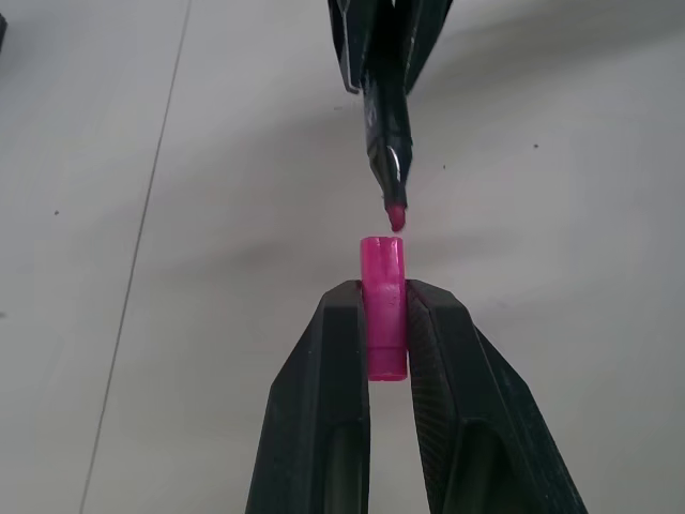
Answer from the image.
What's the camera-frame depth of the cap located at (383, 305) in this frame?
~3.7 inches
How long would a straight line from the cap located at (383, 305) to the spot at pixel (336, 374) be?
~1.3 inches
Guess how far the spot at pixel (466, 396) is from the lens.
~2.4 inches
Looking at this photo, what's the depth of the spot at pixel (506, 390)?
~2.6 inches
